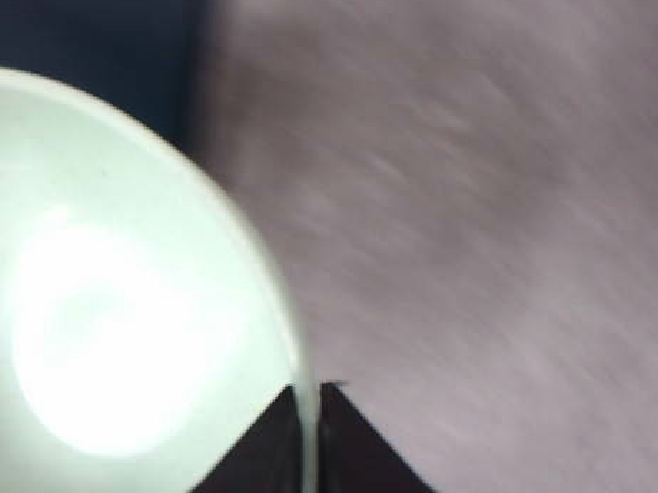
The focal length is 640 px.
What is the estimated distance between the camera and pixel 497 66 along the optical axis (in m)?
0.226

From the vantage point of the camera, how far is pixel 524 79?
0.224 m

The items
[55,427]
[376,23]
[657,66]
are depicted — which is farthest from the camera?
[376,23]

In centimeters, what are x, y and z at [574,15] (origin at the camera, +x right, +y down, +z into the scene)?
(8.1, -7.7, 22.0)

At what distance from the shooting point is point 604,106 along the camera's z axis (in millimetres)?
218

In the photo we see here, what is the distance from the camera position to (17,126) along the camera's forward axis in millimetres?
126

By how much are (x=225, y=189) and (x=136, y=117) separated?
1.83 inches

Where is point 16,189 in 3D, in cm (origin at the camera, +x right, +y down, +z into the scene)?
(-7.0, -1.3, 14.3)

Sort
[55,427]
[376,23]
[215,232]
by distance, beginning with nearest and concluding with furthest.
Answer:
[215,232] → [55,427] → [376,23]

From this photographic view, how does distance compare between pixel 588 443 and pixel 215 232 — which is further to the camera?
pixel 588 443

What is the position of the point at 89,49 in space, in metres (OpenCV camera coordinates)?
(-0.097, -0.080, 0.260)

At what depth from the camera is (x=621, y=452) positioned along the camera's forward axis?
8.54 inches

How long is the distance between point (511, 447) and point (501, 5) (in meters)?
0.152

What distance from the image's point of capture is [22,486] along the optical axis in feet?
0.501

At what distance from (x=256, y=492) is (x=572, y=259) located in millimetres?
166

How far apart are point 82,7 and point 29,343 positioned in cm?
16.0

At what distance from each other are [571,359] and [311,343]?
0.091m

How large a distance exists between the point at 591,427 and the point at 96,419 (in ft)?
0.518

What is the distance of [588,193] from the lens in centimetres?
21.9

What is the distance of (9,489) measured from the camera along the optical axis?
152 mm

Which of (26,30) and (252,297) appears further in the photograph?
(26,30)

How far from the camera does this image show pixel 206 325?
150 mm
